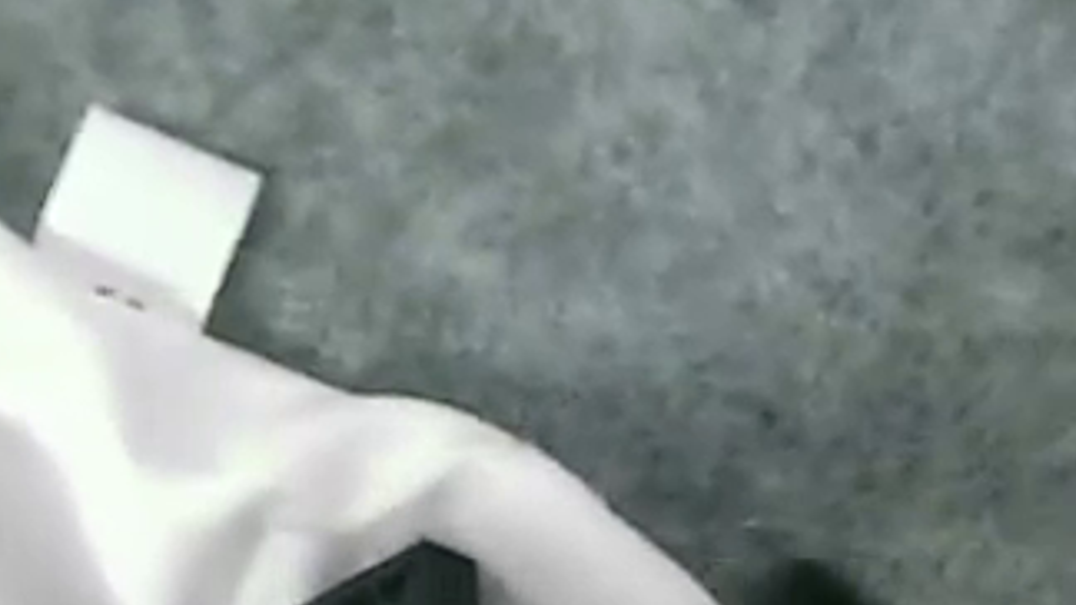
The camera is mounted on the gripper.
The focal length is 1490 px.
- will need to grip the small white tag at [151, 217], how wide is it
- 0.014 m
